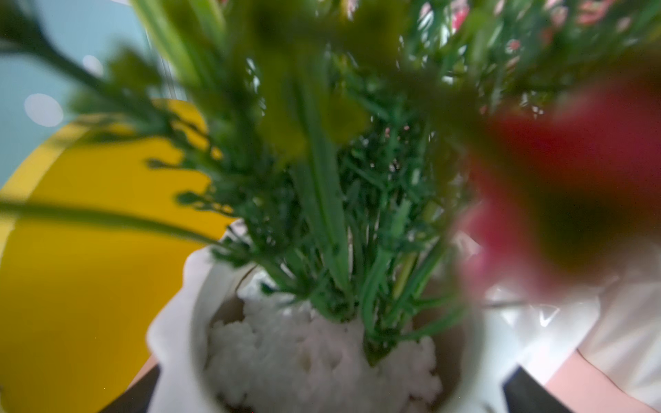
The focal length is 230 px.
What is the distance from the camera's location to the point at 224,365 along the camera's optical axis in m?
0.071

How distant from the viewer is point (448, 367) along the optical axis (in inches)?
2.76

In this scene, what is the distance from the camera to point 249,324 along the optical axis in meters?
0.078

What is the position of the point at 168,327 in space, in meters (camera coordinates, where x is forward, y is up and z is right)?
(0.065, -0.034, -0.047)

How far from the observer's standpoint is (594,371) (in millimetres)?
151

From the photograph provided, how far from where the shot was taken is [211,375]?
69mm

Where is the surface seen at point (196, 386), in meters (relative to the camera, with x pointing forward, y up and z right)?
(0.061, -0.046, -0.036)

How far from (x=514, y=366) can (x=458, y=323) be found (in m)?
0.016

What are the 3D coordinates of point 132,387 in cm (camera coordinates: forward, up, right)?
(5.8, -4.4, -5.1)

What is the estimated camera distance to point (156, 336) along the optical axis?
0.208 ft

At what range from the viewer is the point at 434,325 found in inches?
2.92

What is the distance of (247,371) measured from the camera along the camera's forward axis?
0.071 metres

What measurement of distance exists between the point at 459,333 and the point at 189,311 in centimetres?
8.1

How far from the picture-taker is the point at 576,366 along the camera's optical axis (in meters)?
0.152
